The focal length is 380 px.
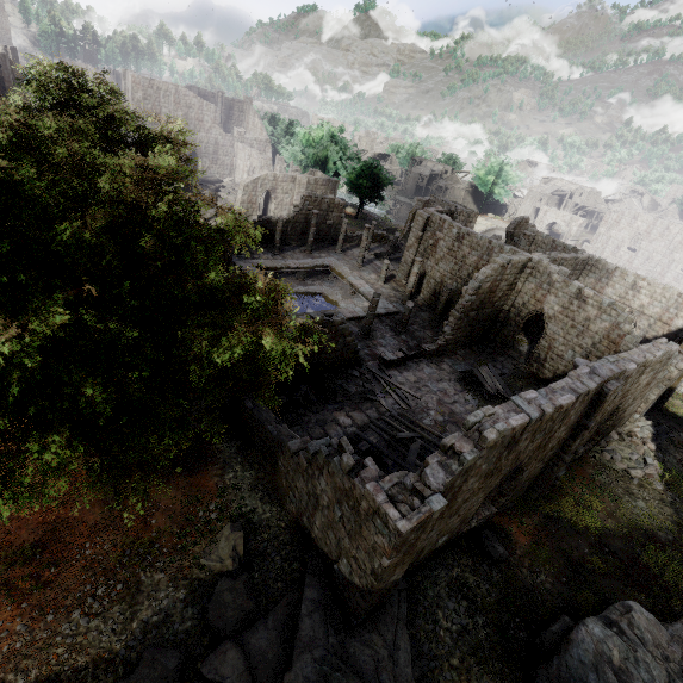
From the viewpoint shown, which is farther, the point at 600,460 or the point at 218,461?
the point at 600,460

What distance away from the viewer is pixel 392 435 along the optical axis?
1765cm

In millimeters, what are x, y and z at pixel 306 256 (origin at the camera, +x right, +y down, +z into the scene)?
(-3203, -7950, 35360)

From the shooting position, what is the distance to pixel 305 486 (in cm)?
1282

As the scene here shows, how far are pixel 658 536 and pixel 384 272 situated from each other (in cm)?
2410

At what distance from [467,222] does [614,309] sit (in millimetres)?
32828

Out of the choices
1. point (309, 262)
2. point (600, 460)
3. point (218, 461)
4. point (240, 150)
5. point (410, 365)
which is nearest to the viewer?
point (218, 461)

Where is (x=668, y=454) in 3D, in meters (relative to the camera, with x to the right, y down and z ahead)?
(17.84, 6.14, 20.72)

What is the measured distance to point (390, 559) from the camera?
28.9ft

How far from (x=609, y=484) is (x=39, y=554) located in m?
22.7

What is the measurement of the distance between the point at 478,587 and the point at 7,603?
13.8 m

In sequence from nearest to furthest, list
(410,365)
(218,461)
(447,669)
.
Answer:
(447,669), (218,461), (410,365)

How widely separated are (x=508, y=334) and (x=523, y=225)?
62.5ft

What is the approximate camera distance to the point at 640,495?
58.4 feet

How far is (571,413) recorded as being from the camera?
41.1 ft

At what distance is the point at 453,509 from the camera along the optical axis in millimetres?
11032

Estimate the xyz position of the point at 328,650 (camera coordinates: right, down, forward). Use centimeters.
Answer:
(-34, 813, 1035)

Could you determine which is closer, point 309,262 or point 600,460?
point 600,460

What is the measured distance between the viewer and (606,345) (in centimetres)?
2221

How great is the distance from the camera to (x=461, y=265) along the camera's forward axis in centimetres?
2971

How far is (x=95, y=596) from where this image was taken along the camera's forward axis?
1113 centimetres

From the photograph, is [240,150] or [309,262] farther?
[240,150]

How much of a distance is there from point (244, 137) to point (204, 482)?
59.4 metres
